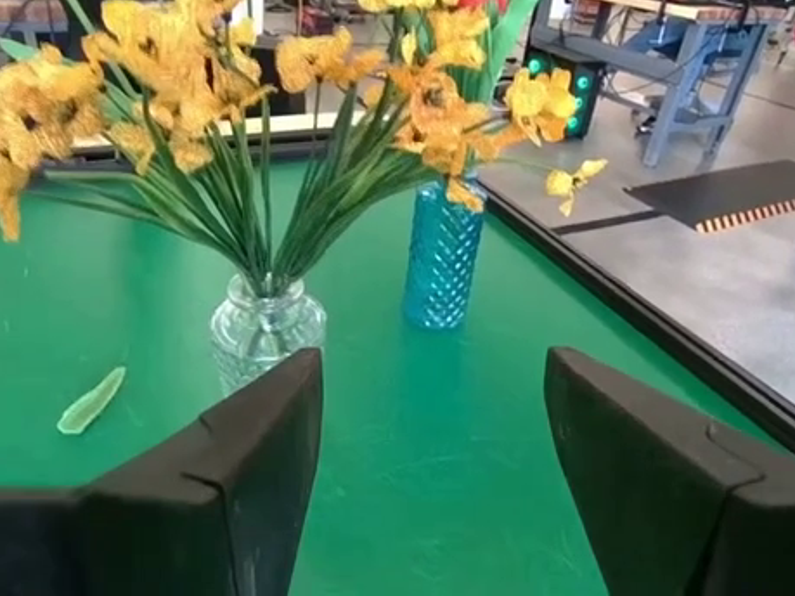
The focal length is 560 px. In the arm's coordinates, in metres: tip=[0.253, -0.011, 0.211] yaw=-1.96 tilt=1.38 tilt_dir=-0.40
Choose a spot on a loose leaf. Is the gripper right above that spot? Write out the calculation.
Loose leaf: at (92, 402)
Spot straight below the gripper: below the picture
Offset right in the picture ≈ -0.205 m
Offset up in the picture ≈ 0.204 m
Picture right, in the arm's axes = (cos(yaw), sin(yaw)) = (cos(-1.96), sin(-1.96)) = (-0.379, -0.925)
Picture up, in the arm's axes = (-sin(yaw), cos(yaw)) = (0.925, -0.379)
Move = offset right × picture right + offset up × picture up = -0.205 × (-0.379, -0.925) + 0.204 × (0.925, -0.379) = (0.266, 0.112) m
Goal = tip + move = (0.253, -0.011) + (0.266, 0.112) = (0.519, 0.101) m
Length of the move = √(0.266² + 0.112²) = 0.289 m
Lined up (within 0.02 m)? 0.289 ≥ 0.02, so no
